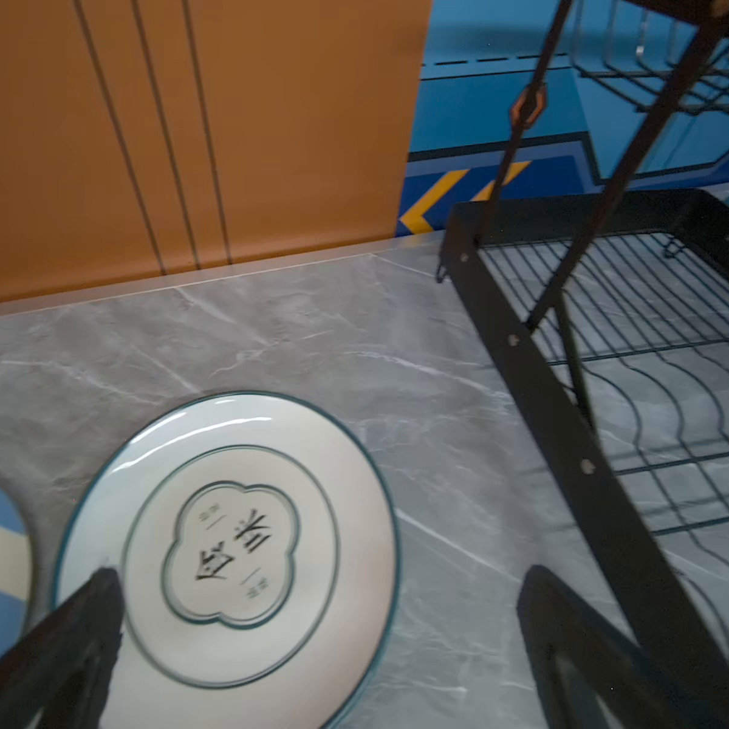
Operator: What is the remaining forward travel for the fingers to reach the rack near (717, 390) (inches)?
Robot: 9.2 inches.
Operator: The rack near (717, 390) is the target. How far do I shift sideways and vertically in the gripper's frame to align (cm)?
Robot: Right 33.3 centimeters / down 9.1 centimeters.
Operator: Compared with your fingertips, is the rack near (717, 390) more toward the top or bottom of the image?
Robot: Top.
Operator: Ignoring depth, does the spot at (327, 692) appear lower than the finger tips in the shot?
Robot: Yes.
